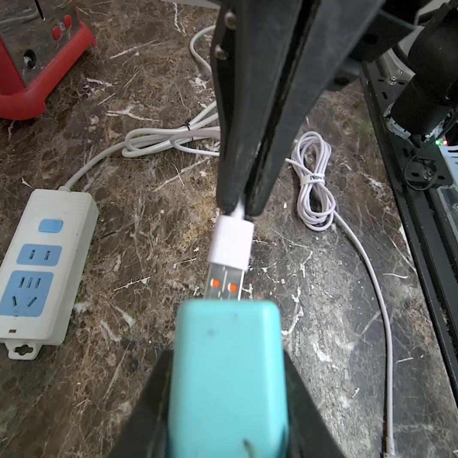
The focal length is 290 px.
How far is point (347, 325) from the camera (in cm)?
28.1
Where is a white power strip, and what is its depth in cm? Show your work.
Pixel: (27, 308)
Opposite edges: (5, 257), (77, 287)
Size in pixels = sqrt((77 - 5)^2 + (287 - 257)^2) = 78 px
Actual size ≈ 6.5 cm
Depth = focal length * actual size / size in pixels = 290 * 6.5 / 78 = 24.2 cm
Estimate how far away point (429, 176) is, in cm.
37.0
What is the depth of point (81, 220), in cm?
27.4
